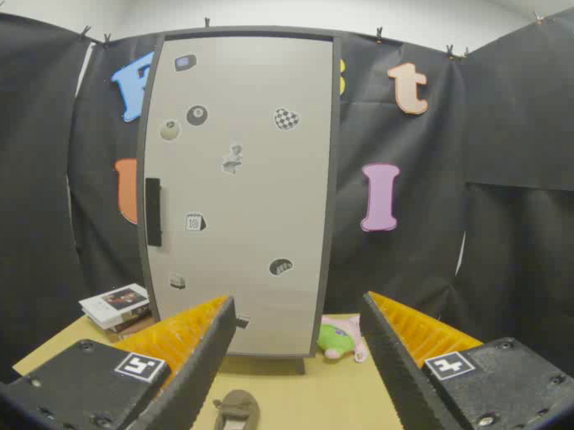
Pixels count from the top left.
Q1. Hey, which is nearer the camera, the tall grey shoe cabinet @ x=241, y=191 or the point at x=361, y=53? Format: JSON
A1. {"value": "tall grey shoe cabinet @ x=241, y=191"}

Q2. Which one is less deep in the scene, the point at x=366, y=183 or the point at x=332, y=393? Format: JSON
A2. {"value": "point at x=332, y=393"}

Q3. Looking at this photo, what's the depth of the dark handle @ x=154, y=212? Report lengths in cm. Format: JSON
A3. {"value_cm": 49.3}

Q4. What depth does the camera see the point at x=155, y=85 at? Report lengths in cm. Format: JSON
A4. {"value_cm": 44.6}

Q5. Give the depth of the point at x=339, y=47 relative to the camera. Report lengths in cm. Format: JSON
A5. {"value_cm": 44.5}

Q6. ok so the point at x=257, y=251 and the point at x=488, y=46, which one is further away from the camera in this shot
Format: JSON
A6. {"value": "point at x=488, y=46"}

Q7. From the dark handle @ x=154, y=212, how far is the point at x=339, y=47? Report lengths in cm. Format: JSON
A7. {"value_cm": 53.3}

